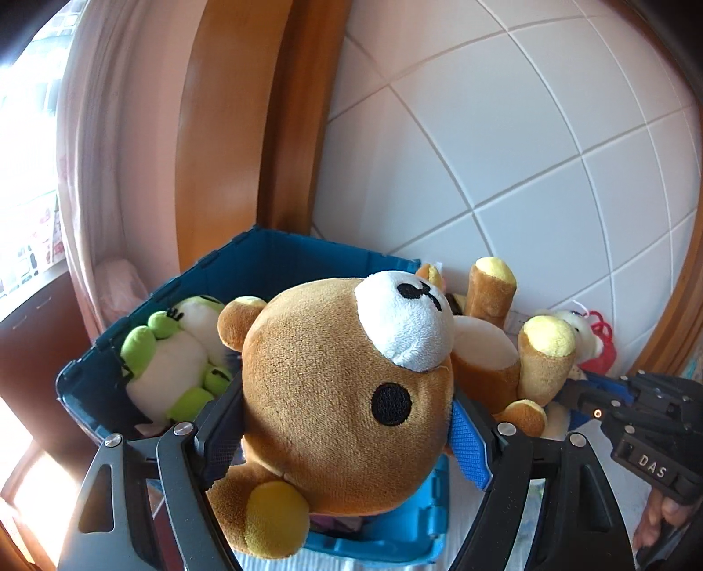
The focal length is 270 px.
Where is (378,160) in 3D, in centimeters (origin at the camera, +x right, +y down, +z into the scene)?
(8.7, -37.1, 65.6)

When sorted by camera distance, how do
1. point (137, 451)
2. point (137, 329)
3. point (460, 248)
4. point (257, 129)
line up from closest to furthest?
point (137, 451) < point (137, 329) < point (257, 129) < point (460, 248)

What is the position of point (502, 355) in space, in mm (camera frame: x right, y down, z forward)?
(88, 31, 132)

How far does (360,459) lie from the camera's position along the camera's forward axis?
8.7 centimetres

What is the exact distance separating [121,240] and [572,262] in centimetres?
187.3

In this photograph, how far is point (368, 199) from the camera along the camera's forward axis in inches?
28.05

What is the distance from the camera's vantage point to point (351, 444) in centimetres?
8.8

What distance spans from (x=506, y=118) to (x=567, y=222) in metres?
0.36

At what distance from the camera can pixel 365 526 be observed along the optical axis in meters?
0.26

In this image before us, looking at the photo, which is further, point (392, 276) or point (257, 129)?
point (257, 129)

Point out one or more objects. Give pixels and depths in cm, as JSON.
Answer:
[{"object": "brown teddy bear", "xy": [342, 395], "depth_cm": 9.2}, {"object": "blue crate", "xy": [316, 258], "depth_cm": 64.0}, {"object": "green-and-white frog toy", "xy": [175, 352], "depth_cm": 27.8}]

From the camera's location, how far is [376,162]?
658 millimetres

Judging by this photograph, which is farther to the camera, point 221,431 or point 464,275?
point 464,275

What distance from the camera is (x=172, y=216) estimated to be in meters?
0.88

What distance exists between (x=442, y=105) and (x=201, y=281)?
702 mm

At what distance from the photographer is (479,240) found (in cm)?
69.5

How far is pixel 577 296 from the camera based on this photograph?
2.225ft

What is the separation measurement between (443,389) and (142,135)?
1329 mm
